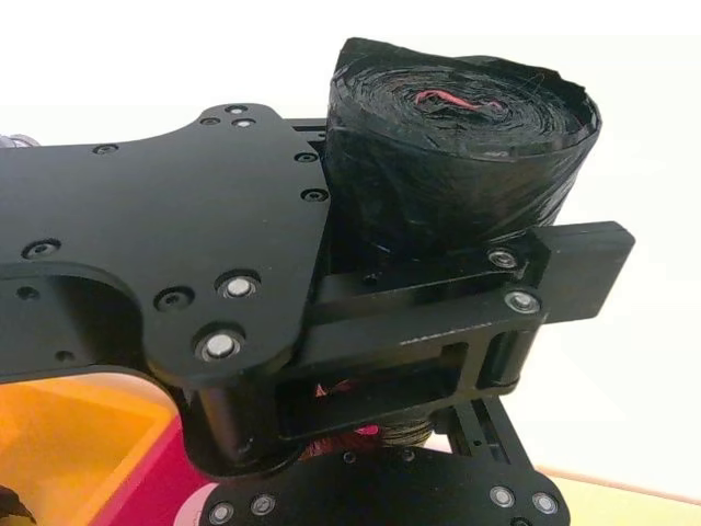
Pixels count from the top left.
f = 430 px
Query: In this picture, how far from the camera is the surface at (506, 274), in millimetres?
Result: Close to 82 mm.
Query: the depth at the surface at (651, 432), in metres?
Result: Roughly 0.253 m.
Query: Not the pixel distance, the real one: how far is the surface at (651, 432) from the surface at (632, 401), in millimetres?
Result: They're about 26 mm apart.
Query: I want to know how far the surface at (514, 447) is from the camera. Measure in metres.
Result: Approximately 0.124 m.
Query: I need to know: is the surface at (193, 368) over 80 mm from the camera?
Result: No
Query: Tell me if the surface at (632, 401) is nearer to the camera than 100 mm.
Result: No
